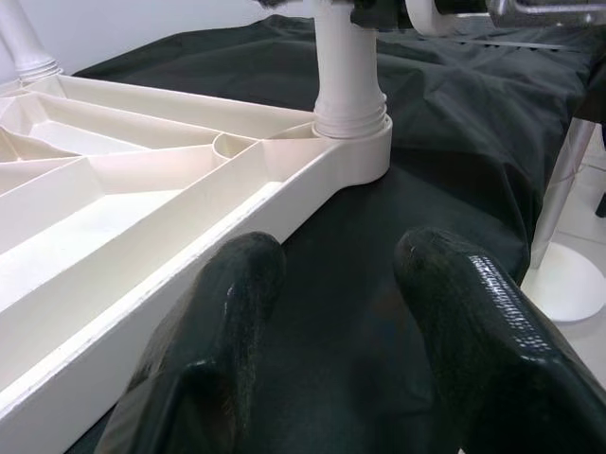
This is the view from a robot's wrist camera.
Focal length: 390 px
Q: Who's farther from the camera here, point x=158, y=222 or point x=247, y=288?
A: Point x=158, y=222
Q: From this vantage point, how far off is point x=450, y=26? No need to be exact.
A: ~0.18m
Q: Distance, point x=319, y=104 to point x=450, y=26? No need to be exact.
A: ~0.09m
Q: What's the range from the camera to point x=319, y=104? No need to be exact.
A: ~0.24m
